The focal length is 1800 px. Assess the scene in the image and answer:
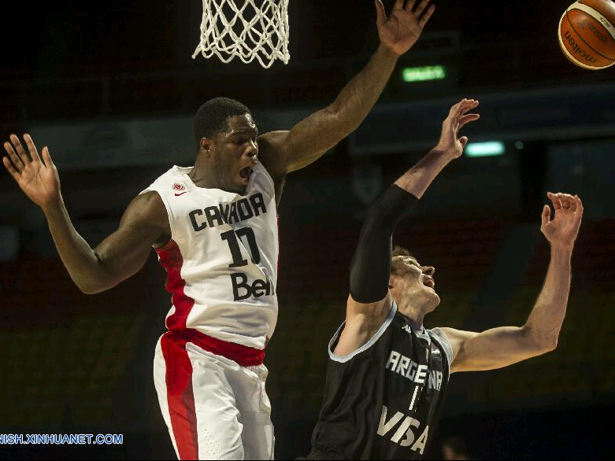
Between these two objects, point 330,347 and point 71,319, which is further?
point 71,319

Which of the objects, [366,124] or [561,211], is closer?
[561,211]

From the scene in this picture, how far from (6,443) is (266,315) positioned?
9022 mm

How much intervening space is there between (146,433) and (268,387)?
1369mm

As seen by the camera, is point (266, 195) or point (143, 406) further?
point (143, 406)

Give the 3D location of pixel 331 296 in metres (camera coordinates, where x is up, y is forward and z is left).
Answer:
(-0.68, 18.33, -0.24)

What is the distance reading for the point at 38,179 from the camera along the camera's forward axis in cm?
652

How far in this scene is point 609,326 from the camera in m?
17.0

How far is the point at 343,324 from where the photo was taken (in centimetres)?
746

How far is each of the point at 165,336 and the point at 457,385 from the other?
8965 mm

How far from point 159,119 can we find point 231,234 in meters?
12.6

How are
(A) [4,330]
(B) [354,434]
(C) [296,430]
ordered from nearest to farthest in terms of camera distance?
1. (B) [354,434]
2. (C) [296,430]
3. (A) [4,330]

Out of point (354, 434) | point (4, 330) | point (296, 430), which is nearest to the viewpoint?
point (354, 434)

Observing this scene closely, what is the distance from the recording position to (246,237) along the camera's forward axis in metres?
7.00

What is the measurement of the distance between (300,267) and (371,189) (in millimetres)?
1727

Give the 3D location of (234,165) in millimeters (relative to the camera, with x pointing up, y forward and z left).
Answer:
(258, 7156, 291)

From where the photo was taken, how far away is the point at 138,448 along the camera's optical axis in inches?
588

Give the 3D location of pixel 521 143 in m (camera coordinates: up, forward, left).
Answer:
(1.00, 20.64, -2.46)

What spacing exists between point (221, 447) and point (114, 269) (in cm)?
82

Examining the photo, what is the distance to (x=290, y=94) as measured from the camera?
20770mm

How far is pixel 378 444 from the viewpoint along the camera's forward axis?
7.05m

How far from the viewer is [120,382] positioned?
658 inches

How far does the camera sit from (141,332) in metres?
17.7
